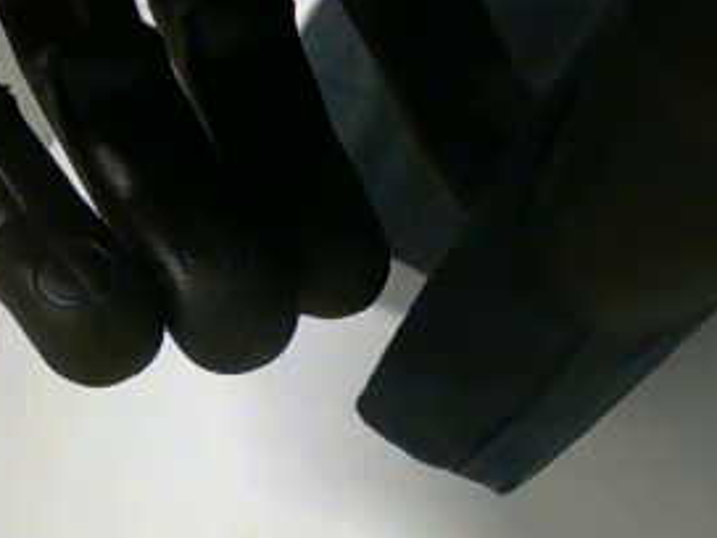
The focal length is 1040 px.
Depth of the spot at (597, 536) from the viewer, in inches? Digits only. 7.7
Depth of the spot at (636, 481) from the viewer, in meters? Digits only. 0.193
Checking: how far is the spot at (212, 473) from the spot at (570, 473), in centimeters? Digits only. 14.2
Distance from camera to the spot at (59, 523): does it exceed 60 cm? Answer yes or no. no
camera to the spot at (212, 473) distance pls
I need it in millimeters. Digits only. 316
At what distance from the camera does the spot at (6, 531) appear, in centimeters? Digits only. 43.6
